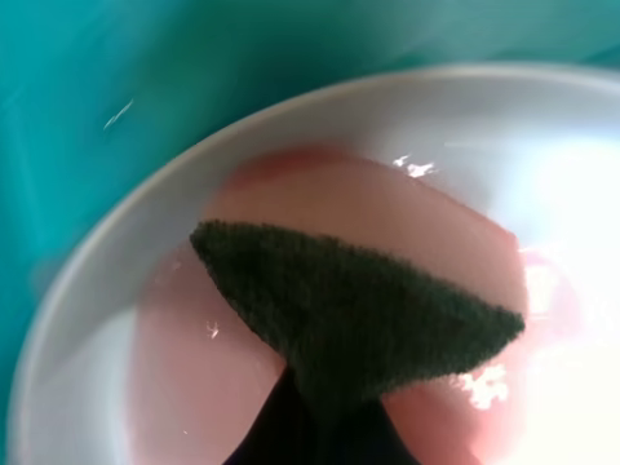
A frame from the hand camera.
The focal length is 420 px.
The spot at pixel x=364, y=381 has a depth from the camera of 3.1 in.
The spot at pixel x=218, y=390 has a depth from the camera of 4.1 in.
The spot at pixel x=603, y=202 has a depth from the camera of 3.2 in.
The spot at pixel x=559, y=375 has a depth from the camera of 3.8 in.
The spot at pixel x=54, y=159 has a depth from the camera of 3.6 in.
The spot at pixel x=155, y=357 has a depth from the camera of 4.1 in.
